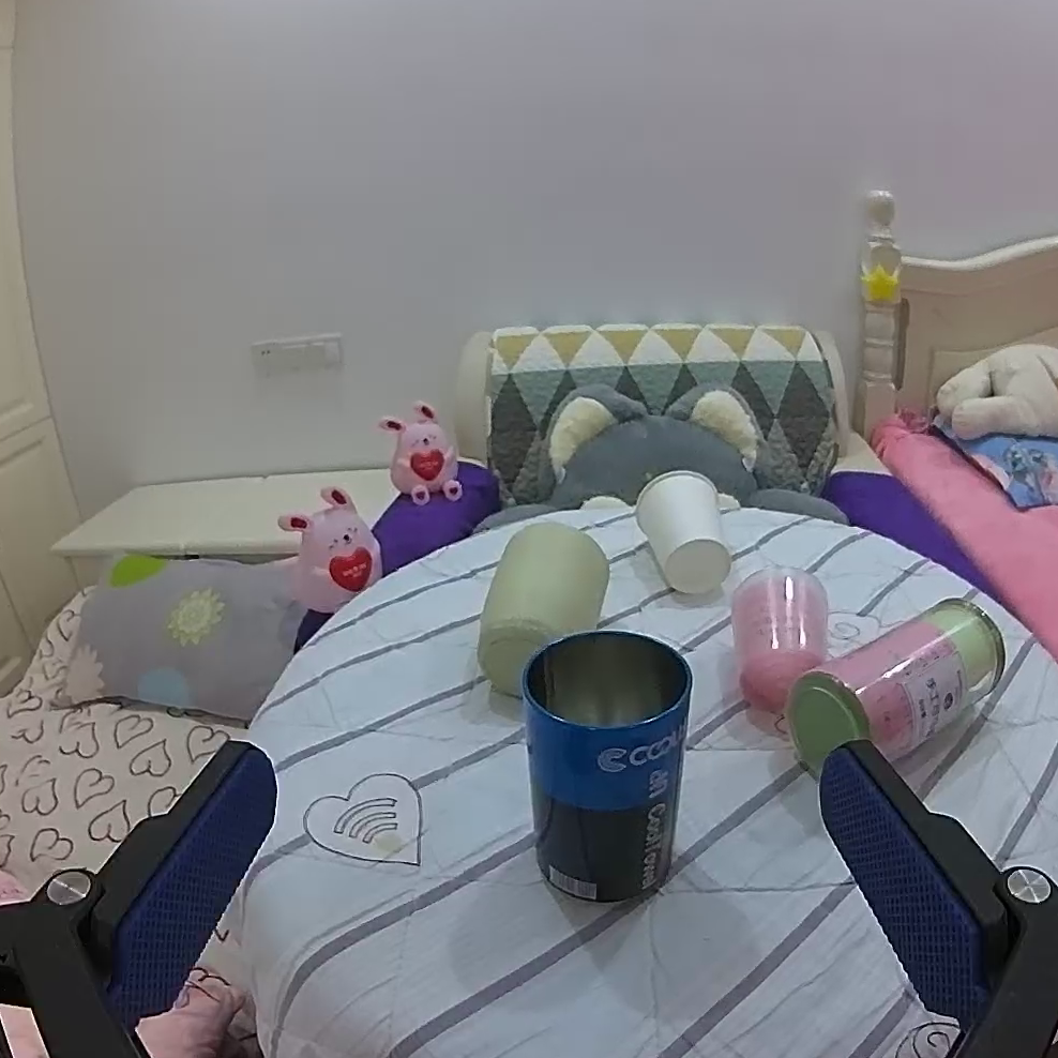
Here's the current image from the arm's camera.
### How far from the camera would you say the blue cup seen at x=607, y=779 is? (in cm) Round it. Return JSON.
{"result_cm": 23}

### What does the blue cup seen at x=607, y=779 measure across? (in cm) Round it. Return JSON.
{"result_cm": 6}

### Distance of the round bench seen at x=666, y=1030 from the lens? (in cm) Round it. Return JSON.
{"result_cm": 21}

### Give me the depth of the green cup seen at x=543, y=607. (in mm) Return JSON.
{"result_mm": 392}

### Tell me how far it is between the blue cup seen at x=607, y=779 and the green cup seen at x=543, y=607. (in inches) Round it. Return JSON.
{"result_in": 7}

